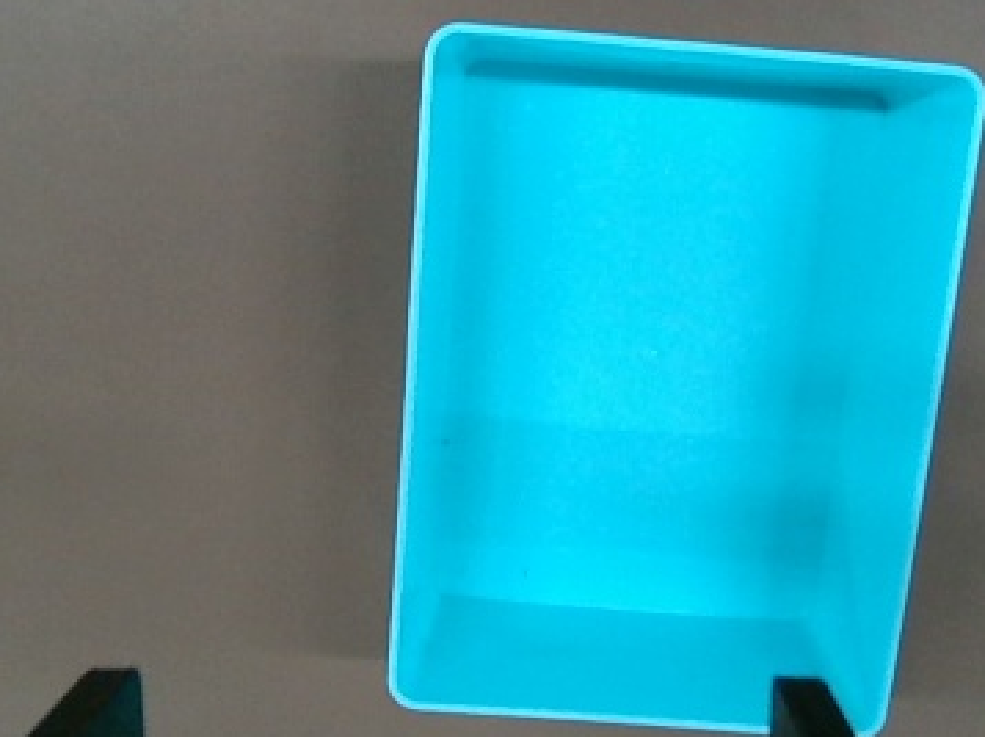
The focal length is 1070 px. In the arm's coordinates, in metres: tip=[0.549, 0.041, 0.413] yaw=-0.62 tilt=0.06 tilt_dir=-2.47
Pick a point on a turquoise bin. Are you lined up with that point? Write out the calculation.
Turquoise bin: pixel (685, 249)
Going straight down, the gripper lands at: (520, 291)
Offset right in the image ≈ 0.088 m
Offset up in the image ≈ 0.021 m
Image right, in the arm's axes = (cos(yaw), sin(yaw)) = (cos(-0.62), sin(-0.62)) = (0.814, -0.581)
Image up, in the arm's axes = (-sin(yaw), cos(yaw)) = (0.581, 0.814)
Move = offset right × image right + offset up × image up = 0.088 × (0.814, -0.581) + 0.021 × (0.581, 0.814) = (0.084, -0.034) m
New position = tip + move = (0.549, 0.041) + (0.084, -0.034) = (0.633, 0.007) m
Length of the move = √(0.084² + (-0.034)²) = 0.091 m
Lined up (within 0.02 m)? 0.091 ≥ 0.02, so no
